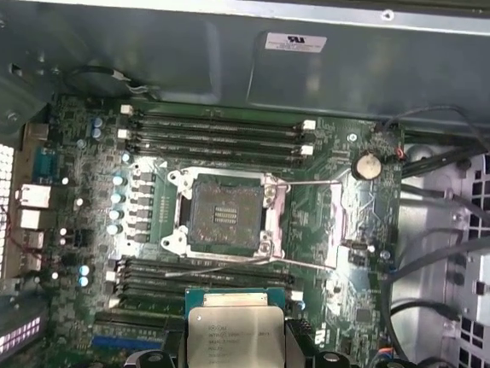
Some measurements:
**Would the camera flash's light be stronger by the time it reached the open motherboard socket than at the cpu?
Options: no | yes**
no

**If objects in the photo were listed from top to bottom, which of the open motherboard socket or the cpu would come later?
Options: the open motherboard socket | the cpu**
the cpu

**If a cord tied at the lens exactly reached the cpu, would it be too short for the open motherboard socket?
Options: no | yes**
yes

